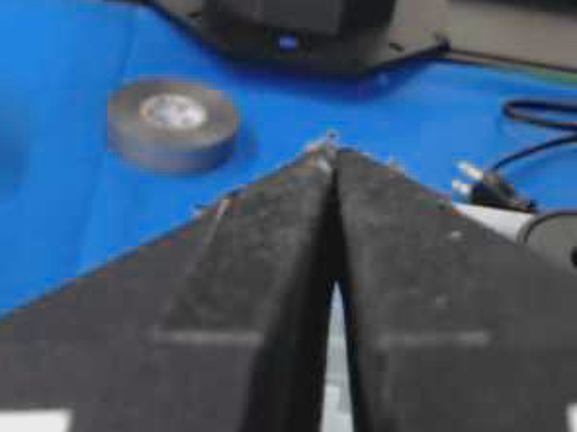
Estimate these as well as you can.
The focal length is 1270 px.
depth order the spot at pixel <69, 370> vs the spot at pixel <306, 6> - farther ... the spot at pixel <306, 6>
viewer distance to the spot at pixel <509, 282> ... 0.104 meters
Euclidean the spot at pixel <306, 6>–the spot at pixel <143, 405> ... 0.697 meters
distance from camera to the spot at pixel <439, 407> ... 0.084 meters
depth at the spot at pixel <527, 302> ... 0.100 meters
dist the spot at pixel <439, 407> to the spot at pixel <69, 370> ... 0.025 meters
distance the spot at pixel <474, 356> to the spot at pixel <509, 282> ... 0.017 meters
